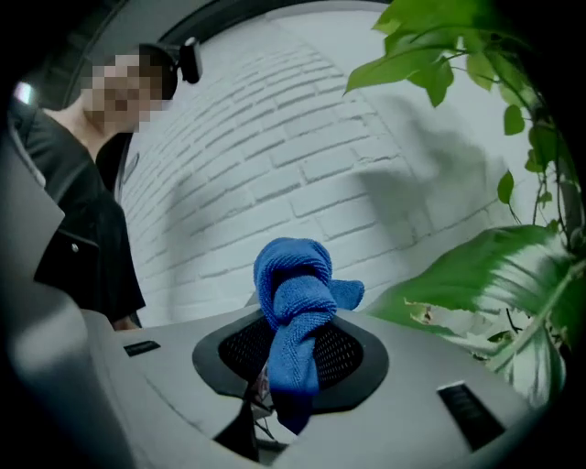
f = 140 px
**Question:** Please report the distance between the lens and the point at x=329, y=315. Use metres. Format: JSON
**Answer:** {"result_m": 0.071}

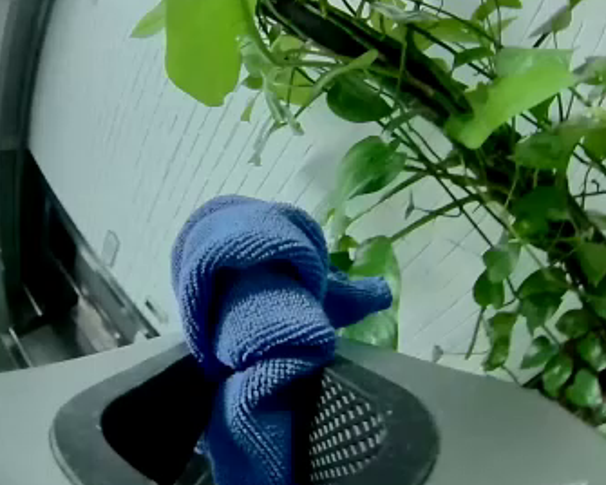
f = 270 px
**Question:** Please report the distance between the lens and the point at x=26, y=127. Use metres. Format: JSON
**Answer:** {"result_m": 1.485}

